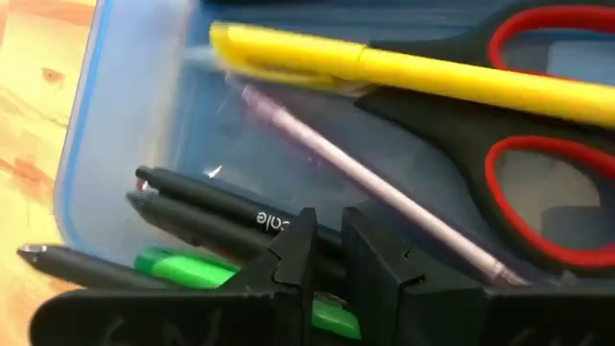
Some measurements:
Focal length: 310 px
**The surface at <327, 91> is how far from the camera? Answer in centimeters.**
11.8

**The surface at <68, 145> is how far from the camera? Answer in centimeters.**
18.7

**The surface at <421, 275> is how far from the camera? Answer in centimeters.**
6.2

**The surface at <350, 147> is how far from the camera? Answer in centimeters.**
11.5

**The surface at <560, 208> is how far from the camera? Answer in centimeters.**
9.2

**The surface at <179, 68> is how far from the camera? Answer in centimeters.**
15.2

